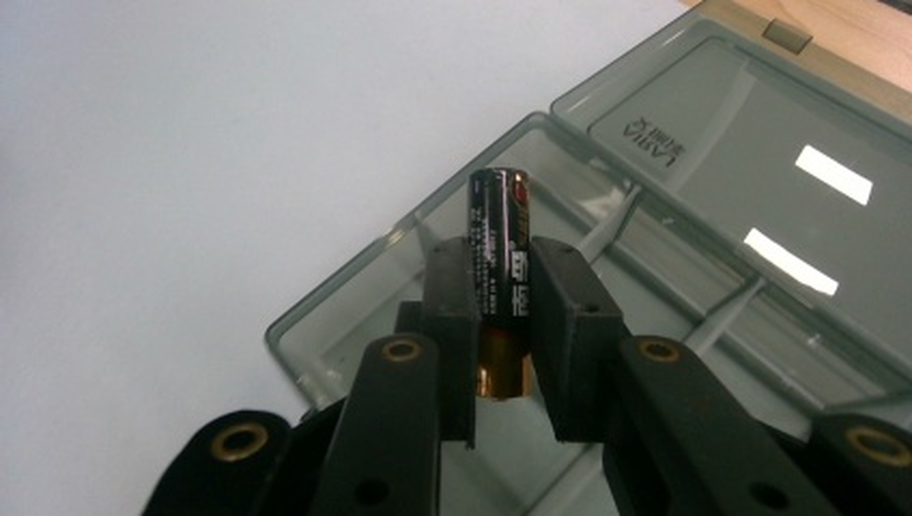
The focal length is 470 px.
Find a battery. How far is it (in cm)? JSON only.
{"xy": [497, 185], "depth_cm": 10.5}
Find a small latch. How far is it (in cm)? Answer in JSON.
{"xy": [779, 33], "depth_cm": 23.2}
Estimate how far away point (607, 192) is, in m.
0.190
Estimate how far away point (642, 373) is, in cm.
6.6
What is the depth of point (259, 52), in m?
0.261
